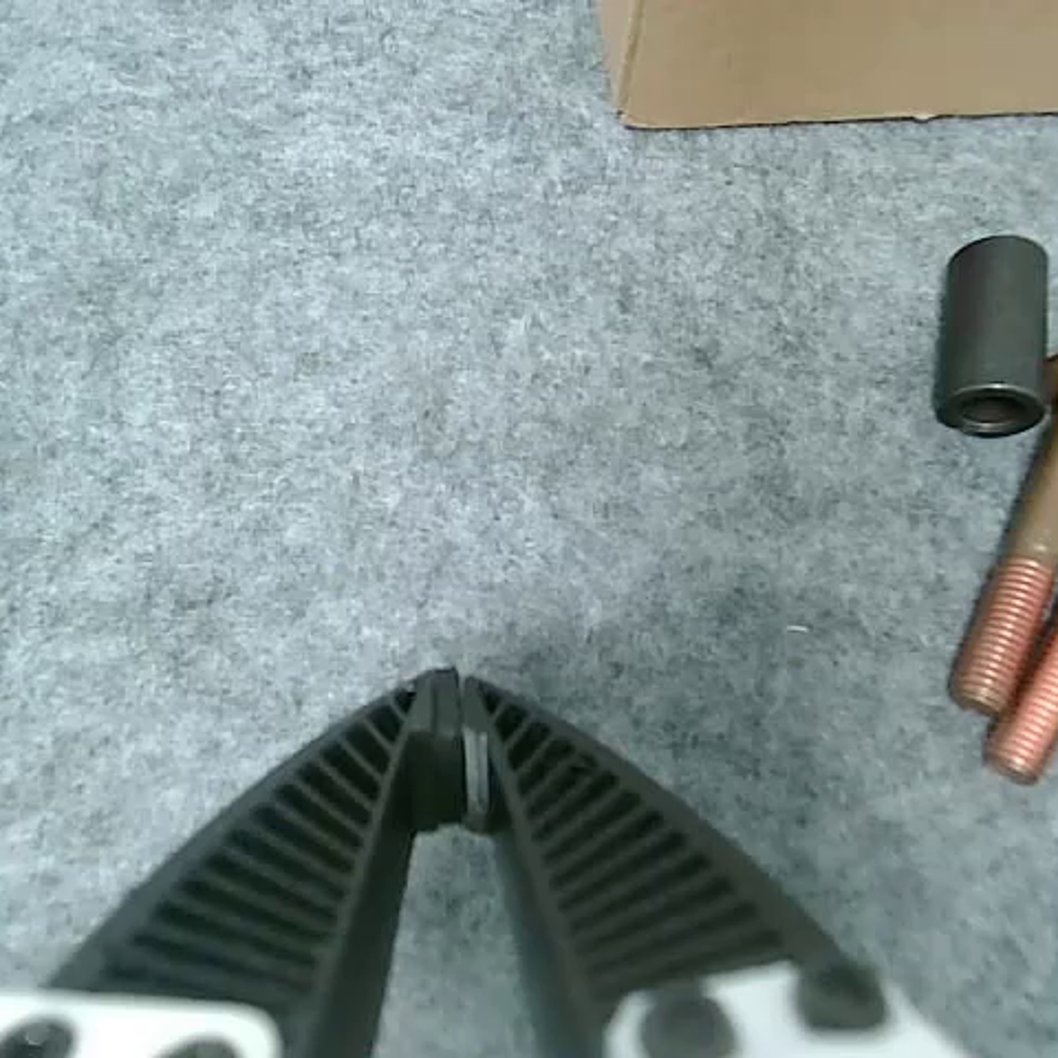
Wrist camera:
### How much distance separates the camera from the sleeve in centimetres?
18.1 cm

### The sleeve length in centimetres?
3.8 cm

